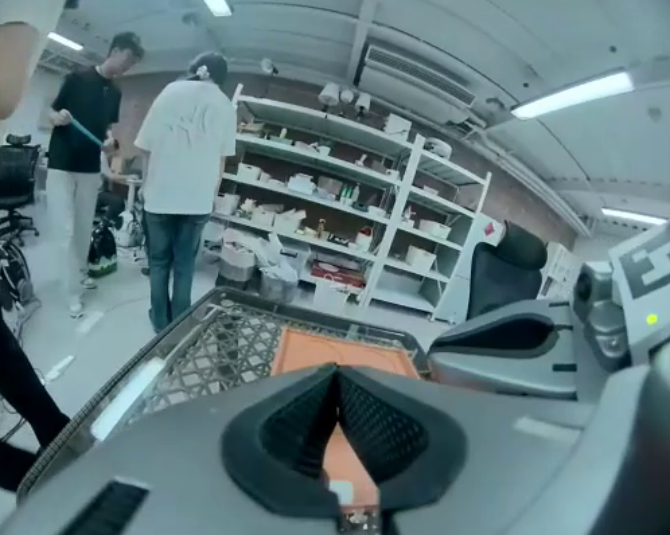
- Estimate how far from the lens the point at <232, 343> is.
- About 38 centimetres
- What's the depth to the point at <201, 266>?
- About 190 centimetres
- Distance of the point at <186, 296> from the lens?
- About 101 centimetres
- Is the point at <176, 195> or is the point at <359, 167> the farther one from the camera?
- The point at <359, 167>
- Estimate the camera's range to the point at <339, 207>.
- About 197 centimetres
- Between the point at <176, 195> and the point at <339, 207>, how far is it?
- About 146 centimetres
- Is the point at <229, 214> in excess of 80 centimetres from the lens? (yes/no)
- Yes
